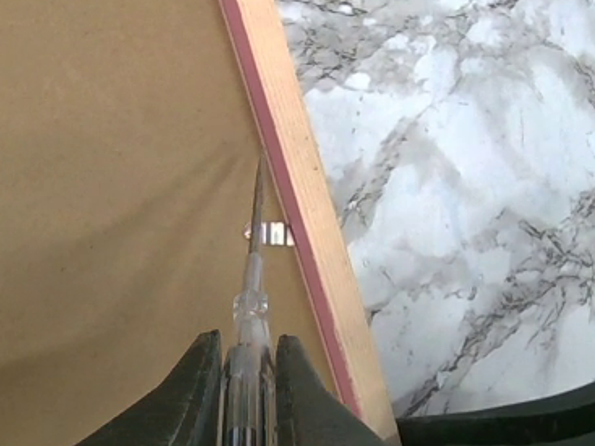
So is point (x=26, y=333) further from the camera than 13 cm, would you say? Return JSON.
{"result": true}
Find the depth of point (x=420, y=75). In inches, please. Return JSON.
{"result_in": 11.3}
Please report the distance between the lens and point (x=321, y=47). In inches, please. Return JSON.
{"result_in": 10.0}
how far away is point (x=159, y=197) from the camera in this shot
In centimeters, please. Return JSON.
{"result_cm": 19.9}
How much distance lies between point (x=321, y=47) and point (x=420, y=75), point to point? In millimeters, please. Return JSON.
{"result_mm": 55}
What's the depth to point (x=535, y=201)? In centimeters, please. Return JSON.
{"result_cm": 33.4}
